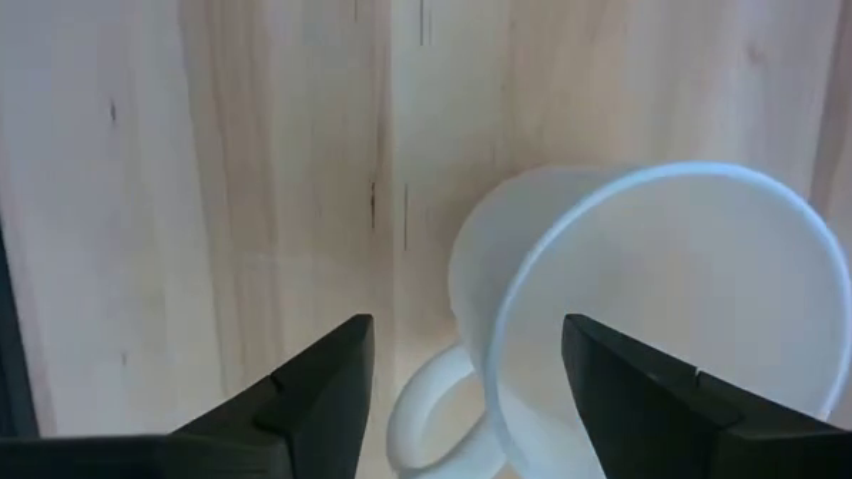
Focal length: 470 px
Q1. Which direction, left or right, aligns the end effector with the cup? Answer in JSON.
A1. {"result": "right"}

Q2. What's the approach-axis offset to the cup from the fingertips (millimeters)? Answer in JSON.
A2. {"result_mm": 49}

